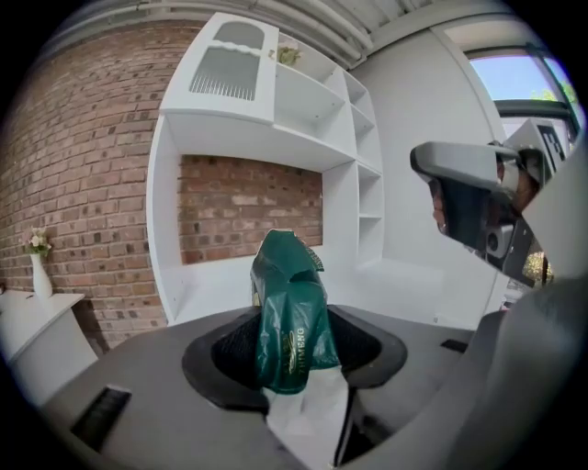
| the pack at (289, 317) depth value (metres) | 0.084 |
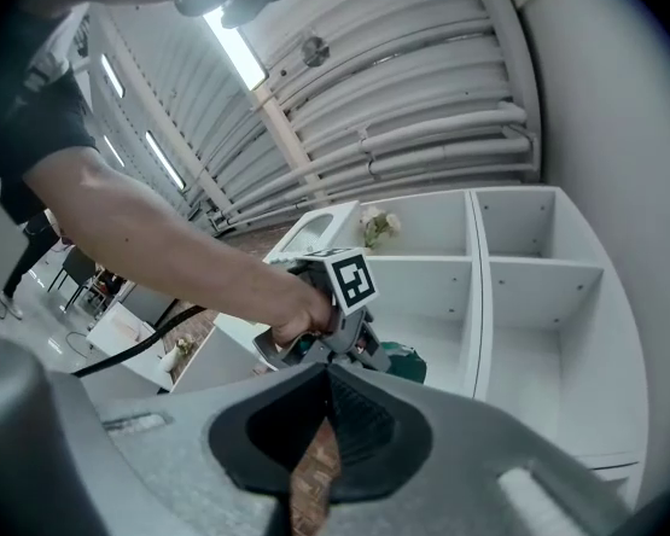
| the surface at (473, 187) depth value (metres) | 1.020 |
